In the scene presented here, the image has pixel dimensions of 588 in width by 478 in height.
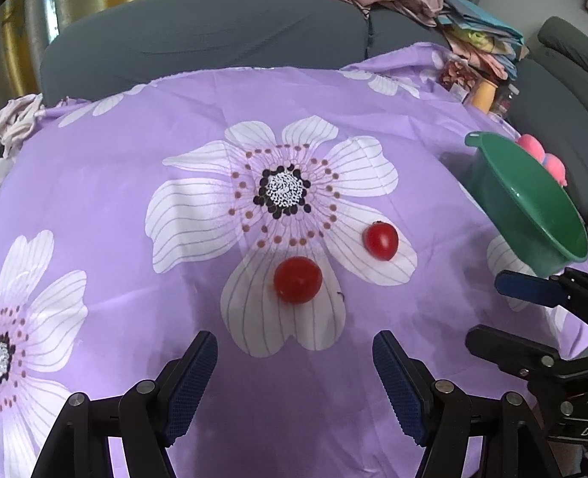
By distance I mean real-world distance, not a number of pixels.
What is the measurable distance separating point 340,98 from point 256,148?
0.757ft

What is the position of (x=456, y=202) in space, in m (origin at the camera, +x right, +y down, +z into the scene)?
(0.162, -0.040, 0.227)

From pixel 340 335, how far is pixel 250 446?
0.092 m

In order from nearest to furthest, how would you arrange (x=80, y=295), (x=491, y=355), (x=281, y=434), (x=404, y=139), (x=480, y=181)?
(x=491, y=355) < (x=281, y=434) < (x=80, y=295) < (x=480, y=181) < (x=404, y=139)

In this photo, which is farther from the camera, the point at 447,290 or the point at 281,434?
the point at 447,290

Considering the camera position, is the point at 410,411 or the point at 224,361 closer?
the point at 410,411

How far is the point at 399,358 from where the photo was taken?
0.086 meters

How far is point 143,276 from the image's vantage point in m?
0.156

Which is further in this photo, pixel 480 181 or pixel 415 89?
pixel 415 89

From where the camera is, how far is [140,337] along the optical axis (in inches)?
5.24

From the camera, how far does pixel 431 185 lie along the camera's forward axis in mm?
239

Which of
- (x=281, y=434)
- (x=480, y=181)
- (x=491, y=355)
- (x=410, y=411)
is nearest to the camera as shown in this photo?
(x=410, y=411)

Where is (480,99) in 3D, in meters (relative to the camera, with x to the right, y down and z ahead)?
(0.559, -0.444, 0.572)

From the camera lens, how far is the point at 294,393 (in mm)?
136

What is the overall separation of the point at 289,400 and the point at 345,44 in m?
0.668

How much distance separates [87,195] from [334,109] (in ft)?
1.083

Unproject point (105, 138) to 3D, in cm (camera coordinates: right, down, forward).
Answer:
(-24.4, -13.8, 26.2)

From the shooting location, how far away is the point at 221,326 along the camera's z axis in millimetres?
144

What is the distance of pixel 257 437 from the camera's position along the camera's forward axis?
4.40 inches

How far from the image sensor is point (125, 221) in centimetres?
18.9

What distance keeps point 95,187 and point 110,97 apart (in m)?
0.284

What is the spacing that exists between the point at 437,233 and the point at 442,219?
0.060ft

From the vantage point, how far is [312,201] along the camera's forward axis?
0.218 m
